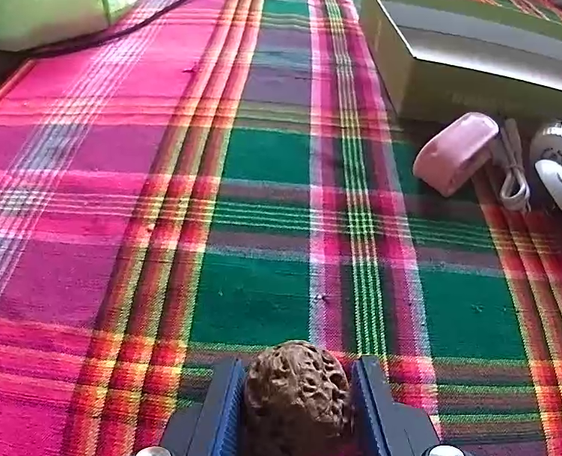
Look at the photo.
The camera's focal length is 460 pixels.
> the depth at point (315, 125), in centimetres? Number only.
22.0
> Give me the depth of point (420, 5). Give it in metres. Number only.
0.313
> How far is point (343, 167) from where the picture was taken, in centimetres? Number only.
19.9
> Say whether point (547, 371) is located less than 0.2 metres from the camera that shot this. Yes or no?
Yes.
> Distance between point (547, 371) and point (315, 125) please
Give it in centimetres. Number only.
15.0
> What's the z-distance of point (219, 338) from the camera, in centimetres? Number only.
13.7
